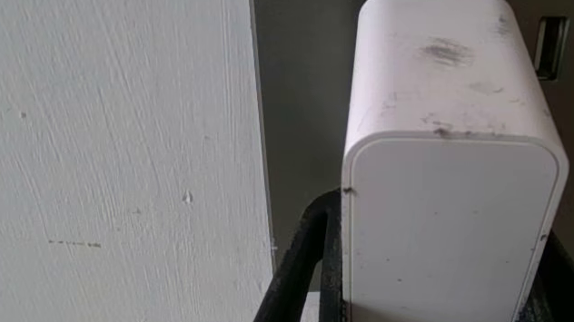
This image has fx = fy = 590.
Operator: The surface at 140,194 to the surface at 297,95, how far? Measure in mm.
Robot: About 50 millimetres.
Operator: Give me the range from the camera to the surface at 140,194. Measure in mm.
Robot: About 152 millimetres.
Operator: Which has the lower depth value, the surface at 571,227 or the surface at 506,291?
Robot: The surface at 506,291.
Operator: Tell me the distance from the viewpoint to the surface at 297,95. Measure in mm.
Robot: About 129 millimetres.
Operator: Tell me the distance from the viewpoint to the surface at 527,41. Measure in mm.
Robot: About 121 millimetres.
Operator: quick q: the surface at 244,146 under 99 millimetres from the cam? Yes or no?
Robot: No.
